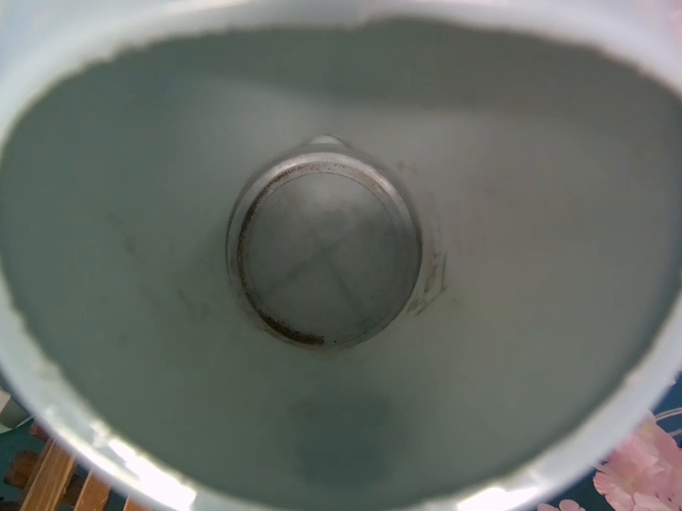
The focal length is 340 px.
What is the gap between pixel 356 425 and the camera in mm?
81

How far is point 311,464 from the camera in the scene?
66mm

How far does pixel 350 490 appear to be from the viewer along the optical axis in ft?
0.196

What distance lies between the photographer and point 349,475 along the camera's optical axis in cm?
6.3

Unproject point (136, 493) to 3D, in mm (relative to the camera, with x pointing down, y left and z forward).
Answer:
(34, 31, 50)

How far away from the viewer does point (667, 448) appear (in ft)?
0.743

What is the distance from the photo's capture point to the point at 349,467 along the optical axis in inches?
2.60

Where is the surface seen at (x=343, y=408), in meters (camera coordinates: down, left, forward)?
(0.037, 0.000, 0.088)

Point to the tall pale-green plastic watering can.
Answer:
(324, 259)

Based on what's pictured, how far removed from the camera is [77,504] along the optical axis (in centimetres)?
28.4

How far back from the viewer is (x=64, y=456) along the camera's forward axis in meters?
0.297
